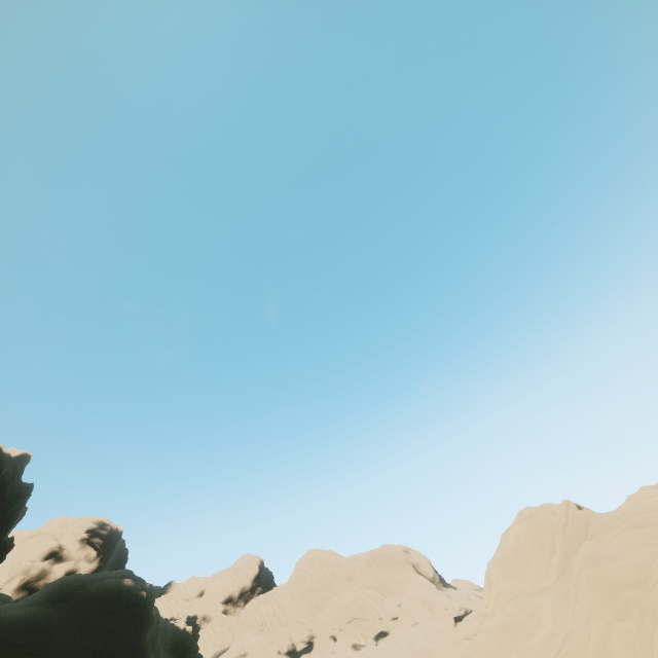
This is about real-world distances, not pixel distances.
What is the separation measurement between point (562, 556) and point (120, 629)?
36690mm

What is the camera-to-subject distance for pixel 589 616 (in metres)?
13.6

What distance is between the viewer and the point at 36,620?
95.4ft

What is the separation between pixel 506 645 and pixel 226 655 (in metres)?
75.1

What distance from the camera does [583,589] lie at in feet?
47.0

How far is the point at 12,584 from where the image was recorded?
75.3 metres

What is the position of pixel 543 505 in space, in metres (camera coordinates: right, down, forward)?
(14.09, 11.59, 21.62)

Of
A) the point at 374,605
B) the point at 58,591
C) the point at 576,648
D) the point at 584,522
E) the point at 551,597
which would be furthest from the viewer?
the point at 374,605

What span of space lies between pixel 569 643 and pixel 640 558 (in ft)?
16.8

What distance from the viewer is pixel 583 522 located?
17859 mm

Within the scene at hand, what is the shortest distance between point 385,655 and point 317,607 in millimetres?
20449

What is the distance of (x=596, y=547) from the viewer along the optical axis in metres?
14.8

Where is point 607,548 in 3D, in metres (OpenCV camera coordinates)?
(12.22, 9.65, 14.46)

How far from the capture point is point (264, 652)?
65688 millimetres

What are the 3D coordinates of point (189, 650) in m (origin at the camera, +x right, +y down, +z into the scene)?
(-19.29, 44.49, 45.56)

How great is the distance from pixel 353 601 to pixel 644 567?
230 ft

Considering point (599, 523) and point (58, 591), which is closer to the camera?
point (599, 523)

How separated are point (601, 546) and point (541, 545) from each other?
6679mm

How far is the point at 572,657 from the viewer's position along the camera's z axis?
1399 centimetres

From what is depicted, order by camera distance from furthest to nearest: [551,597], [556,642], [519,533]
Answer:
[519,533]
[551,597]
[556,642]

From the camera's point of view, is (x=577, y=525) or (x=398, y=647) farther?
(x=398, y=647)

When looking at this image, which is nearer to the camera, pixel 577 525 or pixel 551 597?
pixel 551 597

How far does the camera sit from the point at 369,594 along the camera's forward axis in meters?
66.4
